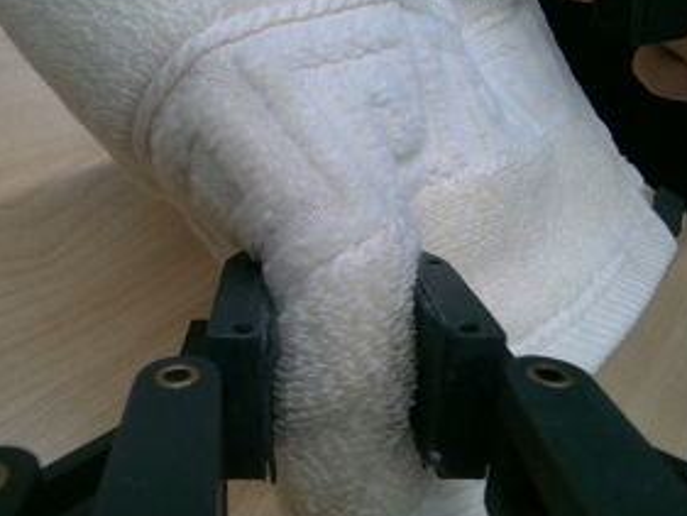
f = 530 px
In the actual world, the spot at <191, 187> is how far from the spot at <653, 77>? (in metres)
0.203
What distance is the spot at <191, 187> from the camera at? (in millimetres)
87
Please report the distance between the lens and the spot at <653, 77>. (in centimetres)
21.8
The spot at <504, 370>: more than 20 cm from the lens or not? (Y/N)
N.
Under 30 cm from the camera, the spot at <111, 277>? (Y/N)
Y.
